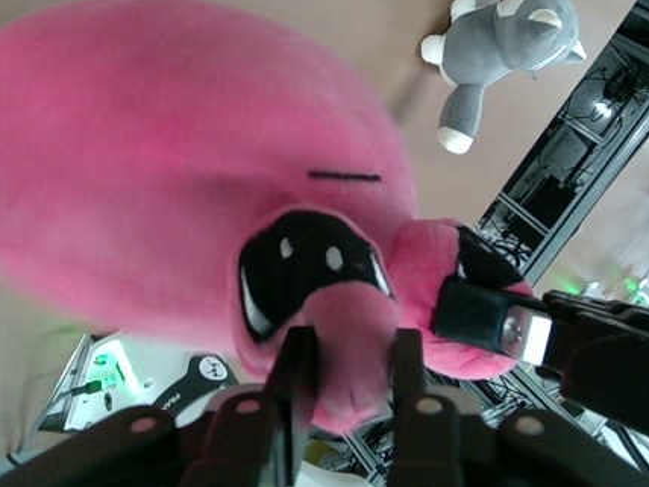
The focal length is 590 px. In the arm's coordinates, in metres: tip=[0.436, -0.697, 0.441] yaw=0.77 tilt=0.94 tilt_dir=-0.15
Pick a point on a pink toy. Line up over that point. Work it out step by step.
Pink toy: at (163, 163)
Spot straight below the gripper: (232, 235)
Gap right in the picture ~ -0.006 m
Gap up in the picture ~ 0.017 m
Picture right, in the arm's axes = (cos(yaw), sin(yaw)) = (cos(0.77), sin(0.77)) = (0.718, 0.696)
Picture up, in the arm's axes = (-sin(yaw), cos(yaw)) = (-0.696, 0.718)
Move = gap right * picture right + gap up * picture up = -0.006 * (0.718, 0.696) + 0.017 * (-0.696, 0.718) = (-0.016, 0.008) m
Goal = tip + move = (0.436, -0.697) + (-0.016, 0.008) = (0.420, -0.689) m
Distance to move = sqrt((-0.016)**2 + 0.008**2) = 0.018 m
Lined up before moving (within 0.02 m)? 0.018 < 0.02, so yes
